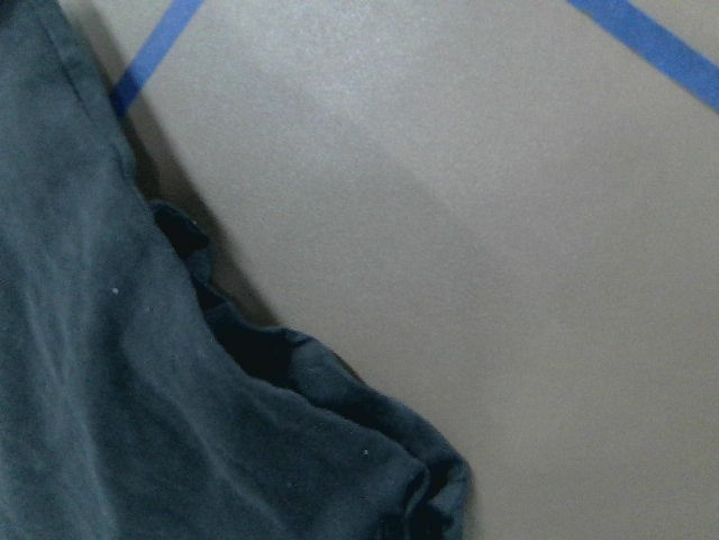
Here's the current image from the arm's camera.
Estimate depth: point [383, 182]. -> Looks like 0.167 m.
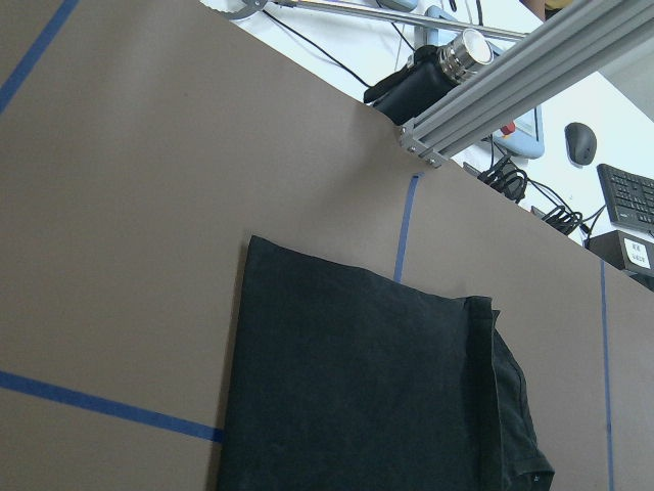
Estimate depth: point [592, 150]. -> Looks like 1.050 m.
